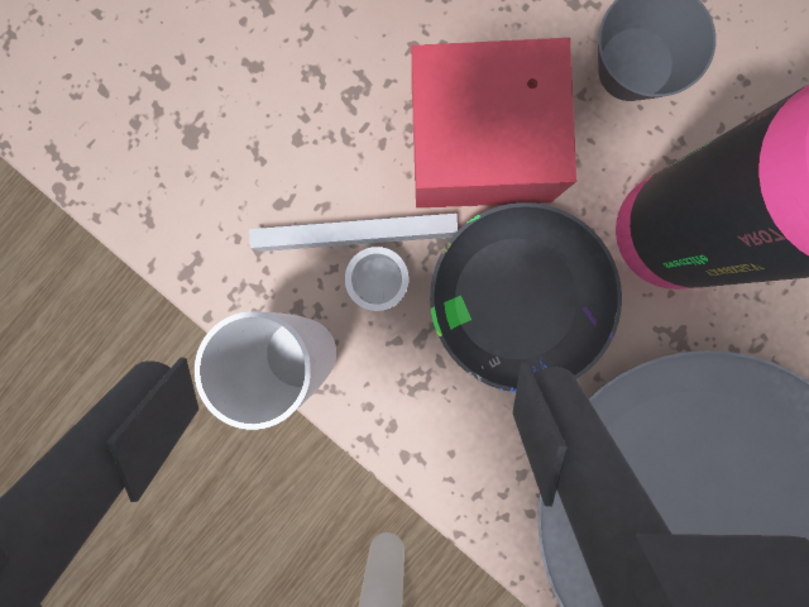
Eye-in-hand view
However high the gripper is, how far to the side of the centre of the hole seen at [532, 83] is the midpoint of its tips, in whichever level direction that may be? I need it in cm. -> 14cm
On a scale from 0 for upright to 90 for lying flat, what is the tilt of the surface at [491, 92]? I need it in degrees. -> 90°
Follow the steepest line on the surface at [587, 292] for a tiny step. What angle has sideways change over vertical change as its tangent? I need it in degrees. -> 48°
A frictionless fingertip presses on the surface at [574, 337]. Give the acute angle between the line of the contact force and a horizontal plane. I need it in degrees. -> 49°
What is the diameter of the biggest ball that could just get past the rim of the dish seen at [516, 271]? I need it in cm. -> 9cm
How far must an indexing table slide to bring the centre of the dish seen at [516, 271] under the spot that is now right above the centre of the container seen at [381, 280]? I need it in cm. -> 7cm
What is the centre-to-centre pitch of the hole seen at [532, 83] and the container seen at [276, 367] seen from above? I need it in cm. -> 17cm
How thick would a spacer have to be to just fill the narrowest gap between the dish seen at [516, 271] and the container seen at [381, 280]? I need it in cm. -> 1cm
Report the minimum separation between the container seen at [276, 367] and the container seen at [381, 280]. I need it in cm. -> 2cm
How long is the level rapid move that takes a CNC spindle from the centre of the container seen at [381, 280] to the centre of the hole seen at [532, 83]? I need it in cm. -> 11cm
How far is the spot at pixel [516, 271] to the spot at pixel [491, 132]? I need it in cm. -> 7cm
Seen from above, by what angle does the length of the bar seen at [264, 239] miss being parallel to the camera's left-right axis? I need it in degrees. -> 4°
